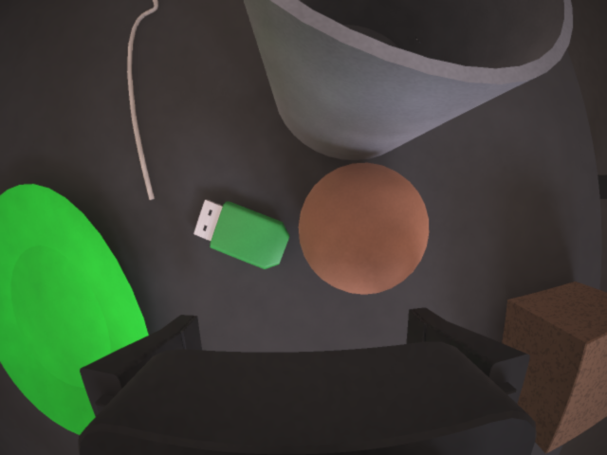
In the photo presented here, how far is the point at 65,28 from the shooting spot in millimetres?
144

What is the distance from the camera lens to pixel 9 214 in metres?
0.143

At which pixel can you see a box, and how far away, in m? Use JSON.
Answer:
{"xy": [561, 359], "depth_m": 0.105}

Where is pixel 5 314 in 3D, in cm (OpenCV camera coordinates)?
(-25.3, 7.4, 15.8)

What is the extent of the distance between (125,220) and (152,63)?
97 millimetres

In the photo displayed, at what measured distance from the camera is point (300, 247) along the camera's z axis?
0.159 metres

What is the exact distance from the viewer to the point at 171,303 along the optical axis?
0.163m

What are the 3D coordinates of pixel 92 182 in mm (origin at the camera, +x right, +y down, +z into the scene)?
(-132, -28, 156)

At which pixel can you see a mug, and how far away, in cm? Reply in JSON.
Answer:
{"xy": [391, 84], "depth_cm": 4.9}

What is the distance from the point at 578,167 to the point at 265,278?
233 mm

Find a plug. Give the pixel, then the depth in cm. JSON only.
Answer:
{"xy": [243, 233], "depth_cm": 14.9}

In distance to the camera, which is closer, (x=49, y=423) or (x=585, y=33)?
(x=49, y=423)

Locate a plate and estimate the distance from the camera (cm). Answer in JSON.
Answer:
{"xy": [59, 301], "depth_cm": 16.0}

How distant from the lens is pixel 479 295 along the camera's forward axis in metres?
0.162

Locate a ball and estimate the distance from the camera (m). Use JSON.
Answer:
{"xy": [363, 228], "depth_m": 0.102}

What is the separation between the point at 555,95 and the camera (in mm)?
148

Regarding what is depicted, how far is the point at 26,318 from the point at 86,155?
0.147 meters

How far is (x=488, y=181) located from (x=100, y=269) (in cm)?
23.5

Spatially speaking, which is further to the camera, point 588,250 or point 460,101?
point 588,250

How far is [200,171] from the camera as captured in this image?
0.155 meters

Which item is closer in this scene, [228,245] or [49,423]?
[228,245]

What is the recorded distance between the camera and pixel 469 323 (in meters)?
0.164
